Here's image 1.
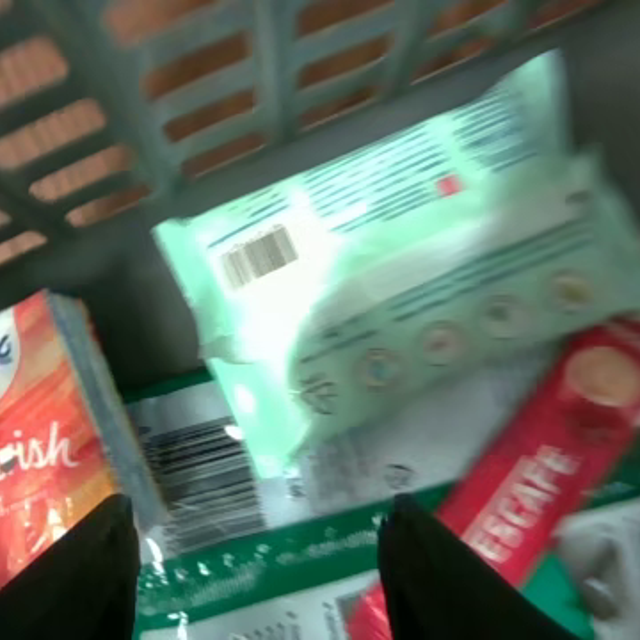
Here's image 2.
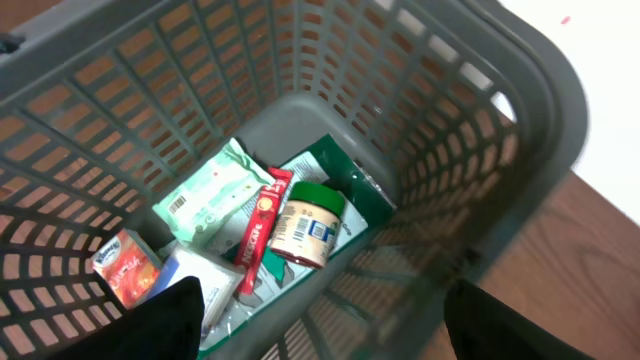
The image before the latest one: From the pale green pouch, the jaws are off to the left as seen in the photo.
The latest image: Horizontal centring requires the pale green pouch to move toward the right.
